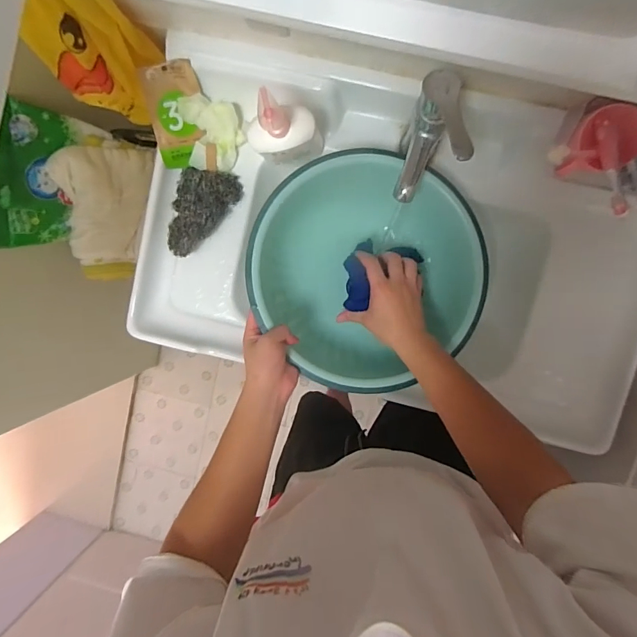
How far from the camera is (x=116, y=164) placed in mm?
850

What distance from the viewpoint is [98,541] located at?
149.5 cm

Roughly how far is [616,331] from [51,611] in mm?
1608

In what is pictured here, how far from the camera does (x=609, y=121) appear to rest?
0.544m

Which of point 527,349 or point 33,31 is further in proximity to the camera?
point 527,349

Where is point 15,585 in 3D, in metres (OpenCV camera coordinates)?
(-1.095, 0.963, 1.488)

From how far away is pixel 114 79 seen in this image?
2.065 feet

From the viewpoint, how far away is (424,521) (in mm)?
363

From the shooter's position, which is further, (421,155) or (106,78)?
(106,78)

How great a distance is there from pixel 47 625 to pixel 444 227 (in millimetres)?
1522

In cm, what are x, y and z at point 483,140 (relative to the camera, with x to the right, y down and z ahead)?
(25.7, -27.7, 64.2)

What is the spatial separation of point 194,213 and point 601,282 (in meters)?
0.642

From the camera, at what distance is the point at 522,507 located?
416 mm

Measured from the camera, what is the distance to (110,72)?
621mm

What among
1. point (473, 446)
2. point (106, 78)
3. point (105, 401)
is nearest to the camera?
point (473, 446)

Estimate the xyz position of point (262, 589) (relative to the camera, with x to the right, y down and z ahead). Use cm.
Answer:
(-4.3, 20.5, 31.3)

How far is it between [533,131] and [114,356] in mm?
1005

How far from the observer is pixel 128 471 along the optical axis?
5.089ft

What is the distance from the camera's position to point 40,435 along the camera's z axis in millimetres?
1539

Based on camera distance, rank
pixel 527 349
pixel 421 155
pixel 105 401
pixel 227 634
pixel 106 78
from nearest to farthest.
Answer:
pixel 227 634 < pixel 421 155 < pixel 106 78 < pixel 527 349 < pixel 105 401

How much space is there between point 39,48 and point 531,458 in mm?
822

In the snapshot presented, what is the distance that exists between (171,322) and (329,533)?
46.3 cm

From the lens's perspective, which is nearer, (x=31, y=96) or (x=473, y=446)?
(x=473, y=446)
